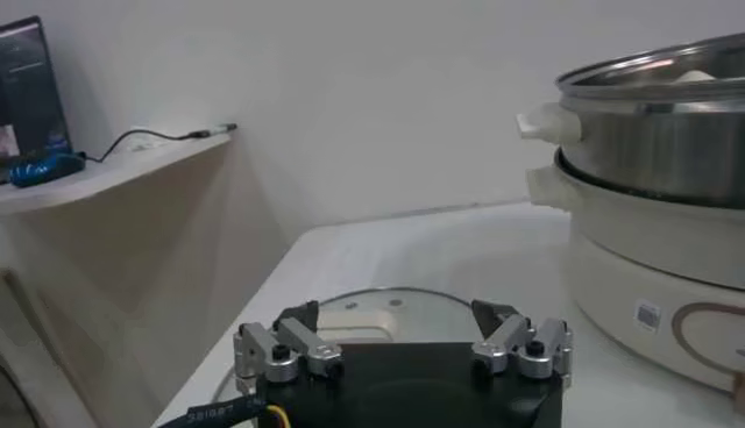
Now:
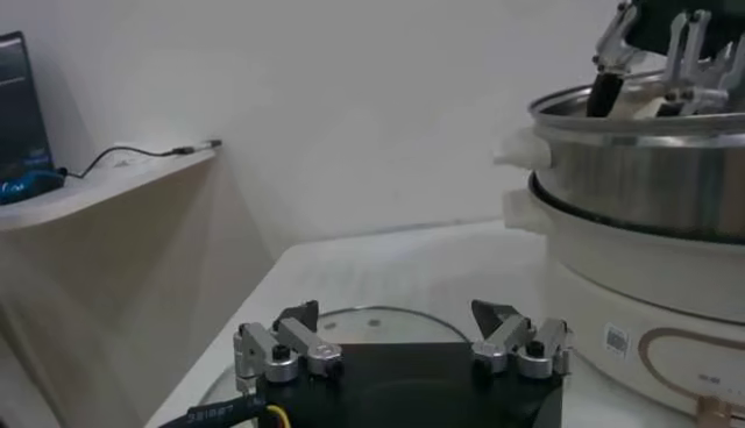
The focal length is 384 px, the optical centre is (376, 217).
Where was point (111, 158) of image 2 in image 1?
[128, 142]
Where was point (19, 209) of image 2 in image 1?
[40, 191]
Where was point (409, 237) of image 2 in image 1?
[425, 221]
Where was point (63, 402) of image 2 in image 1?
[85, 384]
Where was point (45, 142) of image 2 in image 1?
[64, 126]
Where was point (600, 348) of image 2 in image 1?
[629, 325]
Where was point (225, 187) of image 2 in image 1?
[240, 172]
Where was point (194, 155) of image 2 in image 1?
[210, 139]
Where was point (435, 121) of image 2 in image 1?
[453, 102]
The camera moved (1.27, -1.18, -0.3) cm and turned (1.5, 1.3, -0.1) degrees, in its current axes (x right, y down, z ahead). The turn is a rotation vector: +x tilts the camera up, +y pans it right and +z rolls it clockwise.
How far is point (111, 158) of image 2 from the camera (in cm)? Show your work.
In image 1: (128, 142)
Lens distortion: small
Corrected for the turn = (128, 142) rotated by (-1.5, -1.3, 0.1) degrees = (117, 151)
Shift in y = 151 - 158 = -7 px, too small to triangulate
Depth ~ 67.4 cm
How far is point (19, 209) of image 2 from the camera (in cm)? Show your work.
In image 1: (40, 191)
Lens distortion: small
Corrected for the turn = (40, 191) rotated by (-1.5, -1.3, 0.1) degrees = (25, 200)
Shift in y = 200 - 209 = -9 px, too small to triangulate
Depth ~ 42.3 cm
